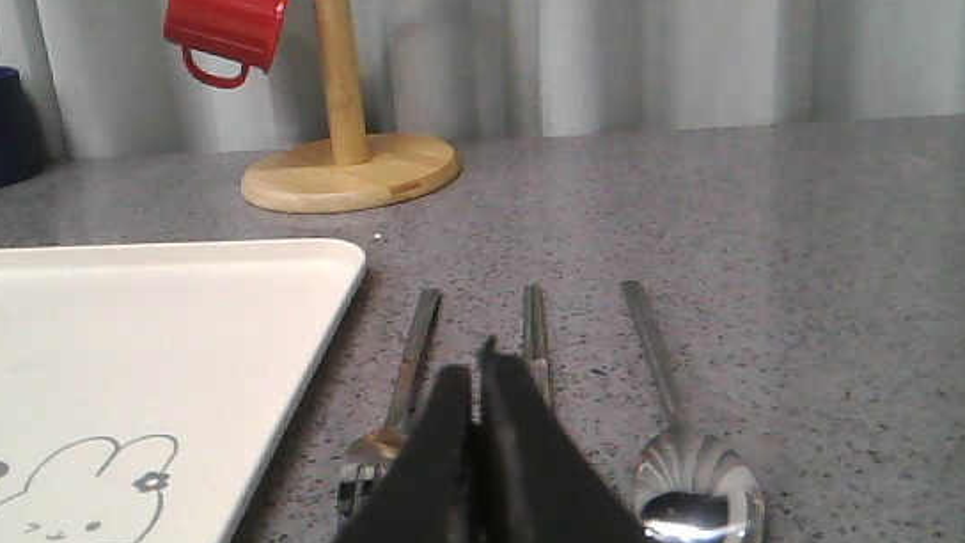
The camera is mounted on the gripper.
Suppose the image were accidentally flipped horizontally. Would the spoon @ (698,499) then show up to the right or left of the fork @ (371,455)?

Left.

After turning the printed photo 360 degrees, which side of the fork @ (371,455) is the spoon @ (698,499) on, right or left?

Right.

Would the left arm have the shorter reach to the tray @ (100,407), if arms stood at the photo's left and right edges?

Yes.

